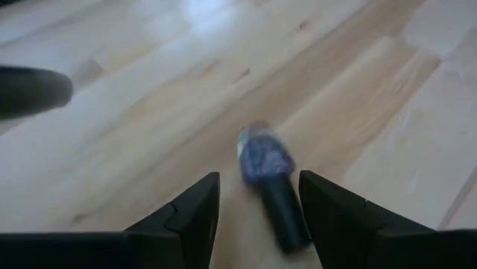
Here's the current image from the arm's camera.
How far should the end effector advance along its axis to be level with the nail polish bottle at (270,173)? Use cm. 1.4 cm
How far to the left or right of where the gripper is pointing is the nail polish bottle at (270,173)? Use cm. 0.5 cm right
